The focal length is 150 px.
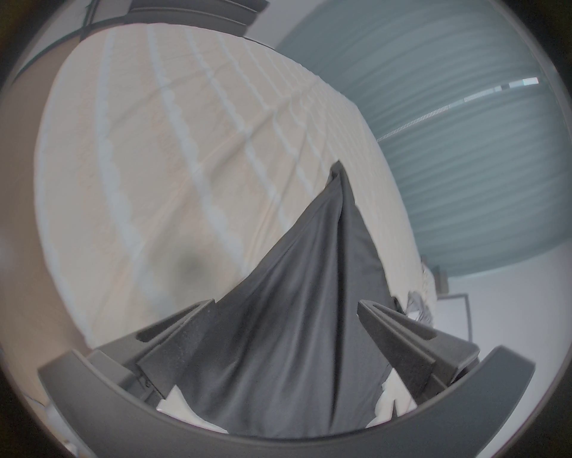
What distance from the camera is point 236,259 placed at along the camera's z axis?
132 millimetres

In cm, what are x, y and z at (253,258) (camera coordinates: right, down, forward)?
(-3.0, 2.8, 14.2)

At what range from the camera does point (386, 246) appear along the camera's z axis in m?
0.408

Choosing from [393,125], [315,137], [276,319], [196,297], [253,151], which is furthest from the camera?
[393,125]

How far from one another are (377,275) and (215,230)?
0.337 m

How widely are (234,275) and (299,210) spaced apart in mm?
114

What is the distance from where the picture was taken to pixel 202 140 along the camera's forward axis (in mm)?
134

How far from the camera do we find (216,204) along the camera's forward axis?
5.23 inches

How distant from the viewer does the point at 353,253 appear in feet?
0.832

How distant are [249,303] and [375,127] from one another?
63.91 inches

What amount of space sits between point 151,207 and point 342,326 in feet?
0.880

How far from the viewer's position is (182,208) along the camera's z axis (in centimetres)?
11.3

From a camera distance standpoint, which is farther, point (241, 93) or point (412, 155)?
point (412, 155)

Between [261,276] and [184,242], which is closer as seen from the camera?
[184,242]

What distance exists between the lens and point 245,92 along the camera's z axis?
19.0cm

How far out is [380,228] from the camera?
40.7cm

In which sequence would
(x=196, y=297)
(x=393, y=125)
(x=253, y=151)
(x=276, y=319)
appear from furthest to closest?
(x=393, y=125), (x=253, y=151), (x=276, y=319), (x=196, y=297)

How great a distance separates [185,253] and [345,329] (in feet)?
0.766

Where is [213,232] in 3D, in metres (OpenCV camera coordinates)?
(-0.062, 0.003, 0.126)

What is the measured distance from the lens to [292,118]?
24.8 centimetres

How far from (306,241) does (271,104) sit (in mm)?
236

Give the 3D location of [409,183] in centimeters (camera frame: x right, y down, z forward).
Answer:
(114.0, -41.3, 114.8)
